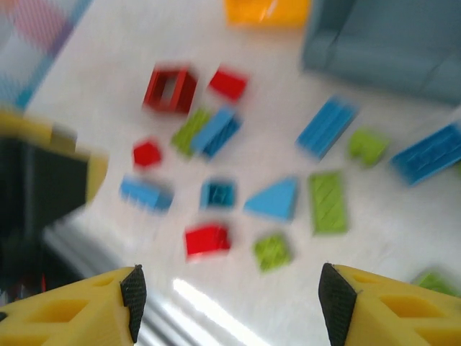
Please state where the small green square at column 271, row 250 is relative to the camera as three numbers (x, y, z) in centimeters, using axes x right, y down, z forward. (4.5, 7.8, 29.0)
